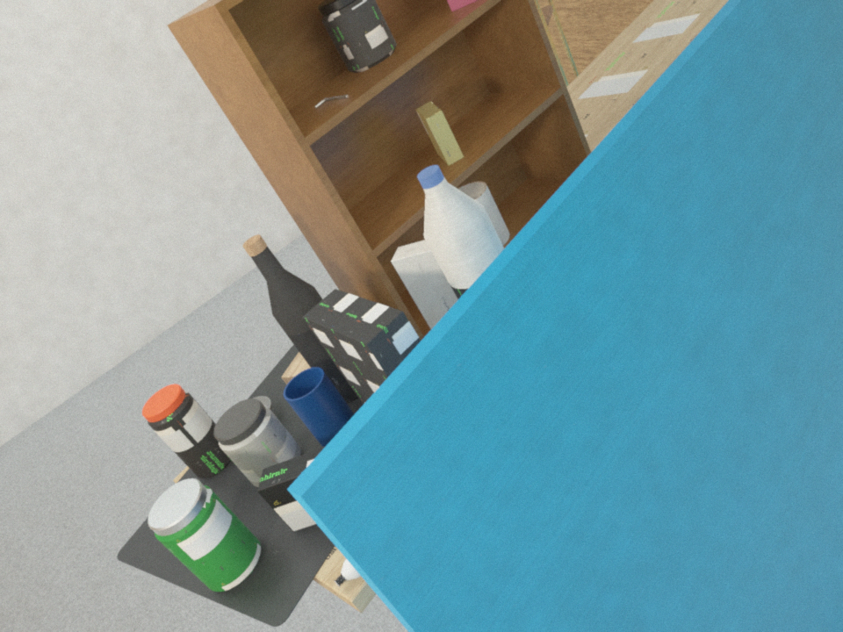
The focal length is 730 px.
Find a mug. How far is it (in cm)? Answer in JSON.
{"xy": [318, 404], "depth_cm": 103.5}
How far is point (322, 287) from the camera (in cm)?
380.6
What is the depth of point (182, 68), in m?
3.948
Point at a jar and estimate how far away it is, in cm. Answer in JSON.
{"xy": [205, 535], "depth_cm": 90.3}
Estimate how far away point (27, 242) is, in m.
3.871
